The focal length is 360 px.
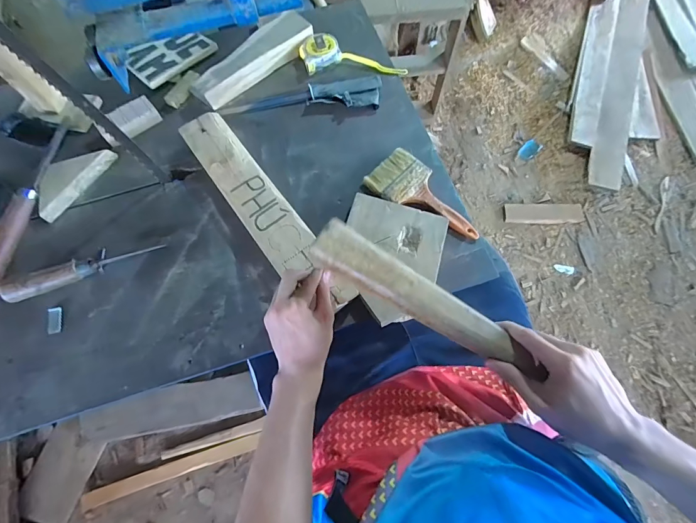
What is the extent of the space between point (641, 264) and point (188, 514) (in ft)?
5.623

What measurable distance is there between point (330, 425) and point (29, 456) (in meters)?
1.168

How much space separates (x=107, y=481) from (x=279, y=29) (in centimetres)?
130.4

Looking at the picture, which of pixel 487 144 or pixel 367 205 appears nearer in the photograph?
pixel 367 205

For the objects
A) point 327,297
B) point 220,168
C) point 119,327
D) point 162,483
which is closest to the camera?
point 327,297

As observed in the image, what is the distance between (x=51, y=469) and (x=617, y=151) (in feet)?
7.525

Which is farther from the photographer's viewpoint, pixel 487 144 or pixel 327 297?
pixel 487 144

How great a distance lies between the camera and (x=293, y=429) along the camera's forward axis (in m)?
0.391

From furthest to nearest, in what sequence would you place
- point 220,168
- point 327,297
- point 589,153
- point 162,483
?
point 589,153
point 162,483
point 220,168
point 327,297

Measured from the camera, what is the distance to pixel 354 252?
403mm

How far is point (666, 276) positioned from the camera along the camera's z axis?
129.7 cm

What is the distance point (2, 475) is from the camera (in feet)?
3.234

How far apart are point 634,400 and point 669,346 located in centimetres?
23.2

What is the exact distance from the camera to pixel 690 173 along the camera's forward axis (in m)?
1.468

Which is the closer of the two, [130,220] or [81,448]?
[130,220]

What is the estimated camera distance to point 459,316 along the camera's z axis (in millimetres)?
394

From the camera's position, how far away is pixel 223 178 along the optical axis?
55.4 centimetres

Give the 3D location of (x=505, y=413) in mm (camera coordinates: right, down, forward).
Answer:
(184, 177, 419)

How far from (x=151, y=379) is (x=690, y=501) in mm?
578

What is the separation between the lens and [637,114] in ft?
4.984

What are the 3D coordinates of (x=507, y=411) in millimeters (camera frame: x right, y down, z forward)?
(186, 175, 420)

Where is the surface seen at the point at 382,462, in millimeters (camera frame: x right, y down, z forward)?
(38, 219, 394)

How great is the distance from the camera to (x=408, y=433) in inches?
16.07
